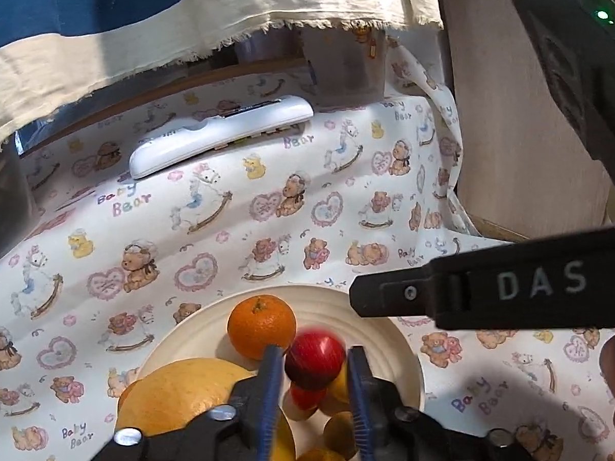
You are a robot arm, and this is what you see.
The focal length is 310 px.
The horizontal direction the small red apple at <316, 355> must move in the image to reach the big yellow fruit at <163, 401> is left.
Sliding the orange at <262, 320> over to the big yellow fruit at <163, 401> would move it in the image in this vertical direction: down.
Which way the orange at <262, 320> moves to reach the big yellow fruit at <163, 401>, left or right in the image: left.
versus the big yellow fruit at <163, 401>, the orange at <262, 320> in camera depth: farther
Pushing the orange at <262, 320> to the small red apple moves it, in depth from the camera, closer
